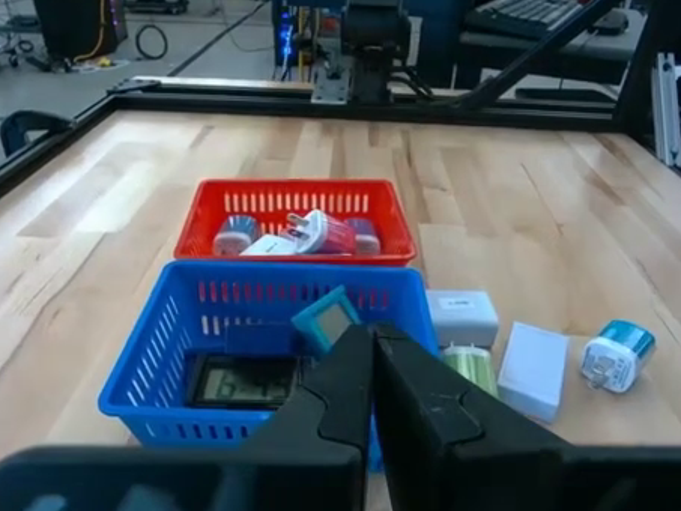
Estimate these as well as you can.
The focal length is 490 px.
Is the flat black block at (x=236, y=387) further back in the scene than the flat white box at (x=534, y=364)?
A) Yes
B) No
B)
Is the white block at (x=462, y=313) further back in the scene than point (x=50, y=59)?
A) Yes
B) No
B)
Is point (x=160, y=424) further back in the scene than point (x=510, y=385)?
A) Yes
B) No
B)
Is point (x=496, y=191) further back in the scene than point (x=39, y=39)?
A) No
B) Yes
A)
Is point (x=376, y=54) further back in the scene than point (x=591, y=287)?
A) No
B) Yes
B)
